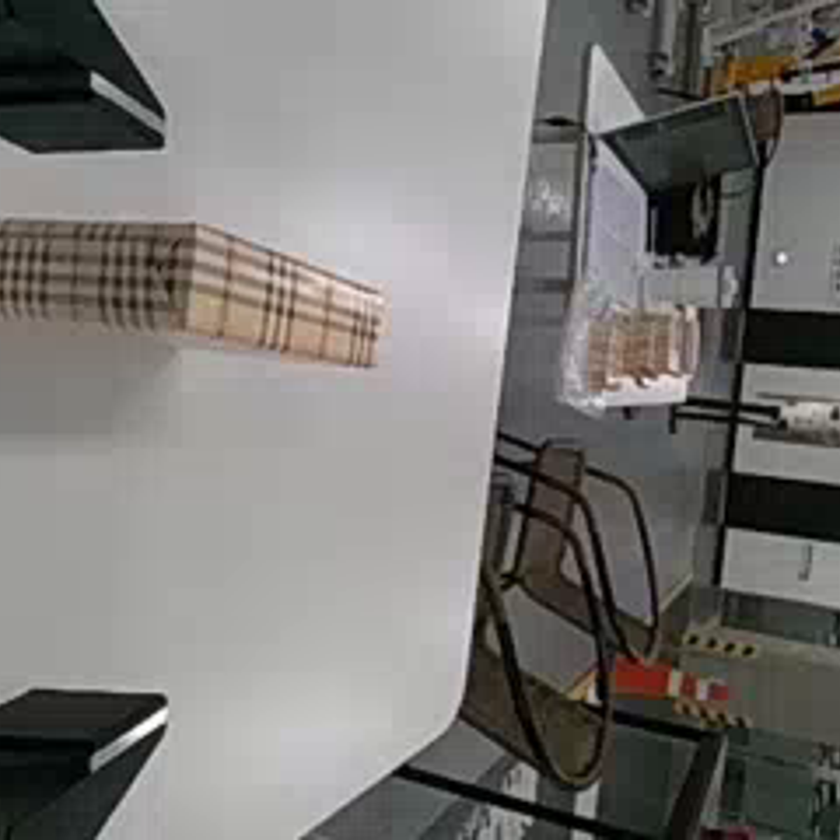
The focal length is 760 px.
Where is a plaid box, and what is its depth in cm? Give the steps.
Pixel: (92, 274)
Opposite edges: (157, 332), (173, 225)
Size in pixels = sqrt((173 - 157)**2 + (332 - 225)**2) = 108 px
True size ~ 3.1 cm
Distance = focal length * true size / size in pixels = 760 * 3.1 / 108 = 21.8 cm
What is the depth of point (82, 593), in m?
0.315
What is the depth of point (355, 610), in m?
0.513
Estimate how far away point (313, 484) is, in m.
0.457
